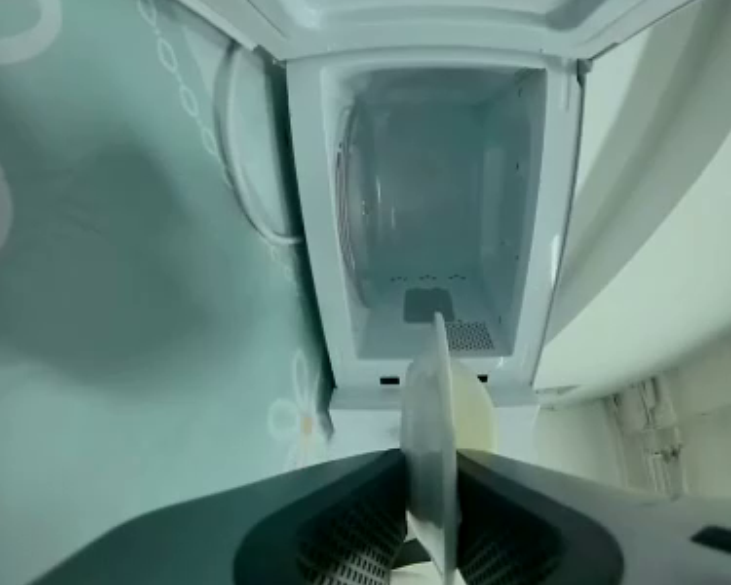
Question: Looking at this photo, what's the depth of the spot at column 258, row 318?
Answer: 223mm

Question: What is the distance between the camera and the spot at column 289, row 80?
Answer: 209mm

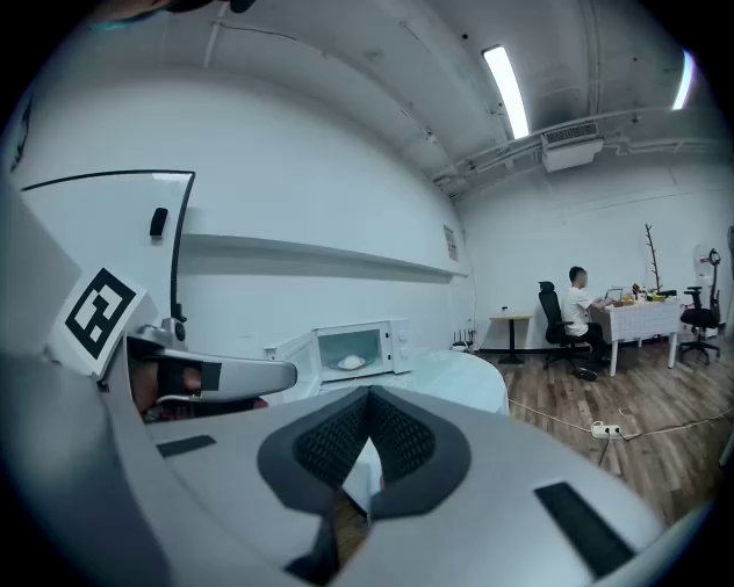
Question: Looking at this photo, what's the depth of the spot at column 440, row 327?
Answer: 2294mm

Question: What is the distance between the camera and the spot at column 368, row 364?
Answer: 801mm

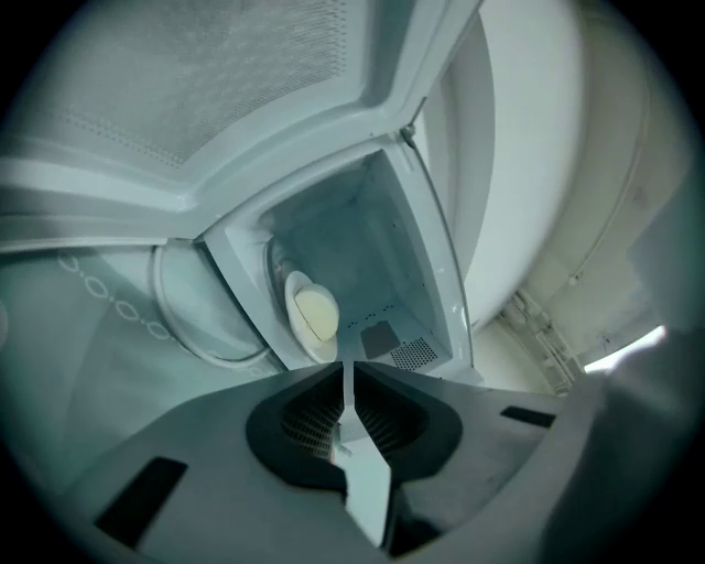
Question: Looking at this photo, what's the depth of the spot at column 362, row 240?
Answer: 404mm

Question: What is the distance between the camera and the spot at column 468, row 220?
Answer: 647mm

